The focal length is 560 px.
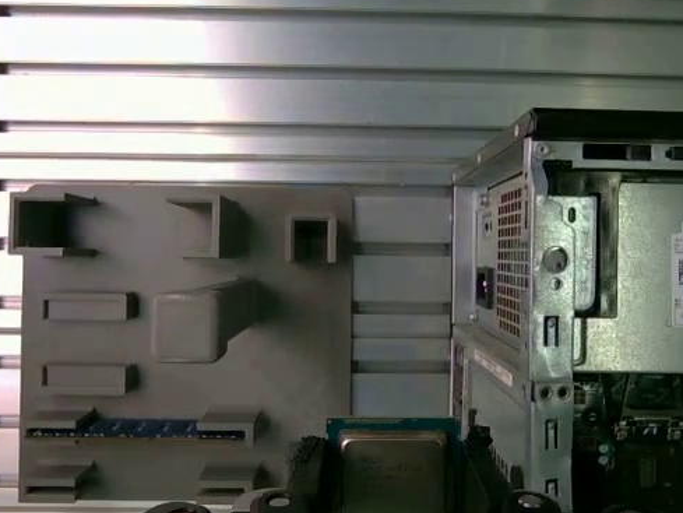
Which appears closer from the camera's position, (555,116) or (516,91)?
(555,116)

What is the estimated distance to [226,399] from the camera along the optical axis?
37.2 cm

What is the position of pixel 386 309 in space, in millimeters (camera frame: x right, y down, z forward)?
(31, 36, 377)

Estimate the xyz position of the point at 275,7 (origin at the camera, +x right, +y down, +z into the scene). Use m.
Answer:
(-0.045, -0.172, 0.379)

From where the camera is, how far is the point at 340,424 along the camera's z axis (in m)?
0.156

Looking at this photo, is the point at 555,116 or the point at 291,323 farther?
the point at 291,323

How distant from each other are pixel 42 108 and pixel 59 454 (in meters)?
0.234

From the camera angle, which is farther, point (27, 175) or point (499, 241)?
point (27, 175)

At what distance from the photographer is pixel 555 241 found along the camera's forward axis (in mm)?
203

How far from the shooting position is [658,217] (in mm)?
215

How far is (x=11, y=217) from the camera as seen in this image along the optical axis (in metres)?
0.335

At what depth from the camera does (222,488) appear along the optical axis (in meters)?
0.355

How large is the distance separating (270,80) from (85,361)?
225 mm

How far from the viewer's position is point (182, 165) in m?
0.380

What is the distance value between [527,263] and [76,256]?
0.284 meters

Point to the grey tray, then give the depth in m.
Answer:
(264, 361), 0.371 m

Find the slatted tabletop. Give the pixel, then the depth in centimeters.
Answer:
(333, 69), 37.8 centimeters

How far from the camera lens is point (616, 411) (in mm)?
355

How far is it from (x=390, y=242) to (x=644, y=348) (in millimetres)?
189
